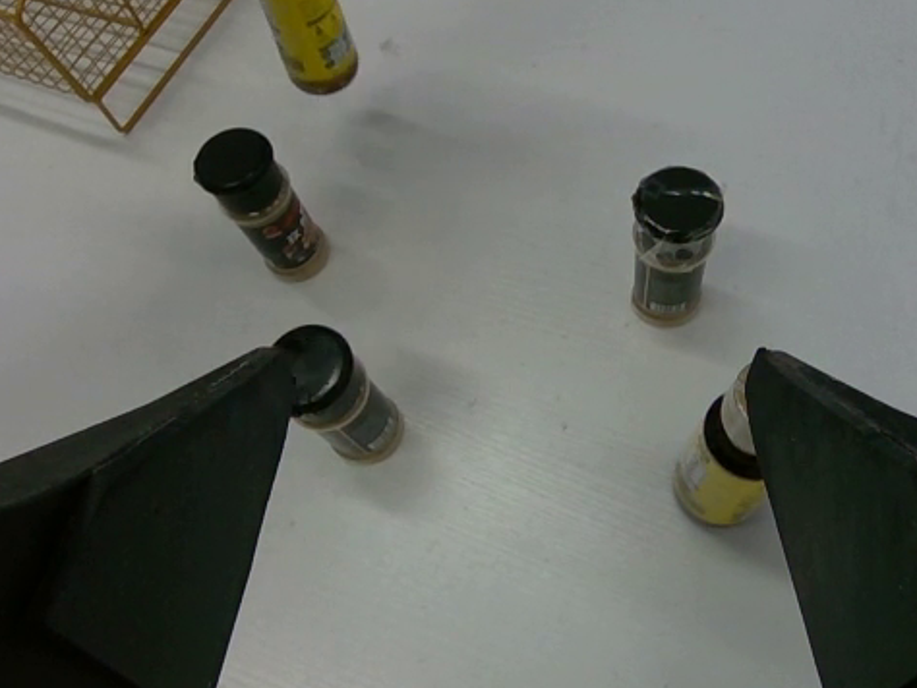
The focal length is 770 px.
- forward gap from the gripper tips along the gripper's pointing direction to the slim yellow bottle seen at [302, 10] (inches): 10.8
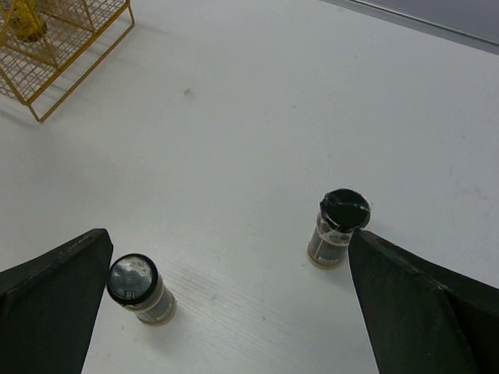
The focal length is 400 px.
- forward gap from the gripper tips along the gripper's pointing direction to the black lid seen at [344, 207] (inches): 4.7
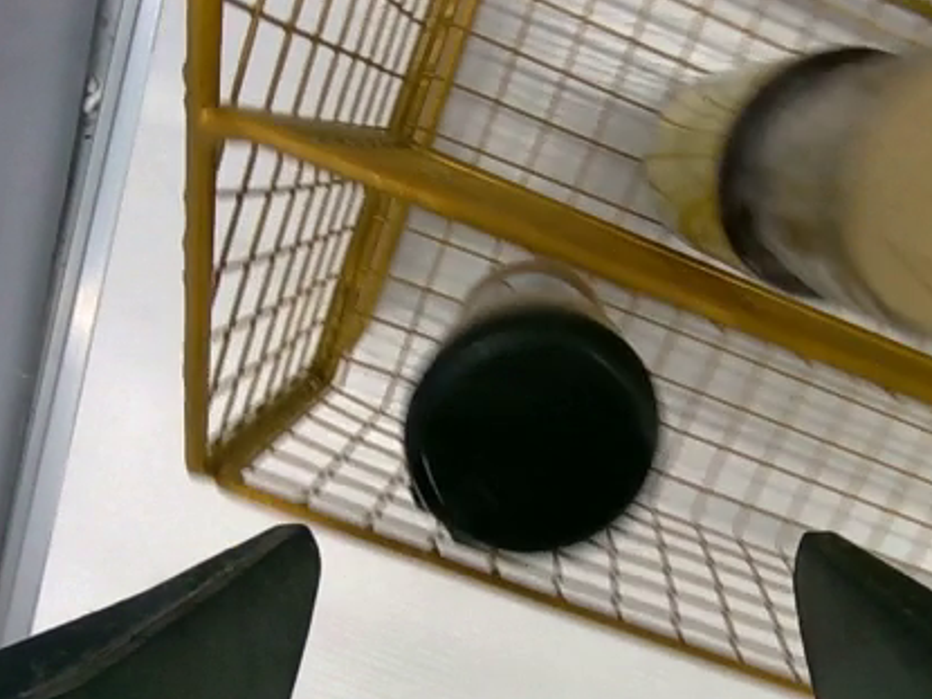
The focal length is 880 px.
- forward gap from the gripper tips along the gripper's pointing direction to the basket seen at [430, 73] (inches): 5.6
